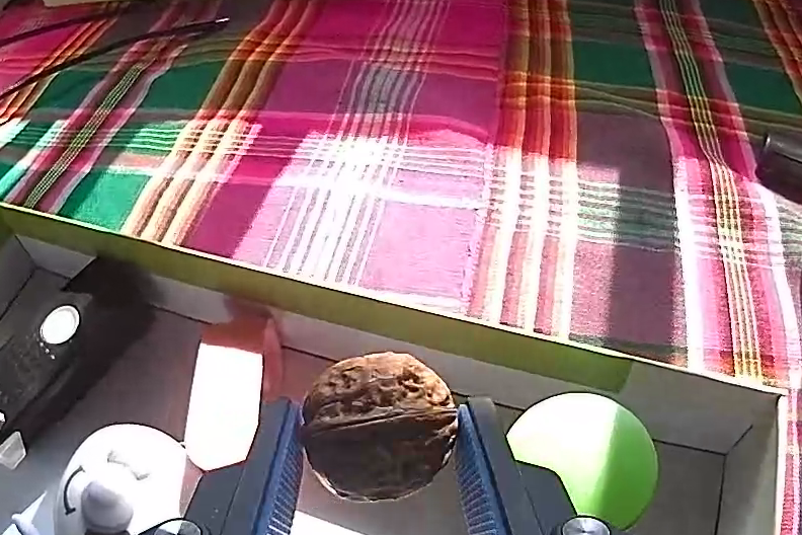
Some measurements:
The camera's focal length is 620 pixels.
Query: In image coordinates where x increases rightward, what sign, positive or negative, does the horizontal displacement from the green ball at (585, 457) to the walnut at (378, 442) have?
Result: negative
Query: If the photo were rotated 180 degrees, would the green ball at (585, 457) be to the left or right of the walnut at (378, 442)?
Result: left
